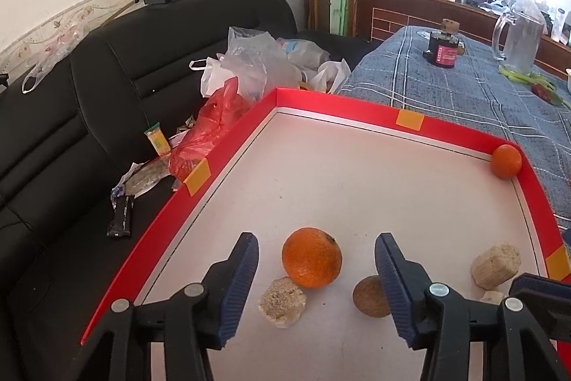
**Question:** Does a 0.065 m opening suffice to grasp the orange across its width? (yes/no)
**Answer:** yes

**Question:** I'd like the distance from the camera to the orange. Report lengths in meters.
**Answer:** 0.119 m

**Question:** Give me the range from the camera to the red tray. Report lengths in meters.
**Answer:** 0.250 m

**Question:** Distance, the orange @ (x=312, y=262) to the red tray @ (x=341, y=101)? Report lengths in meters.
**Answer:** 0.172 m

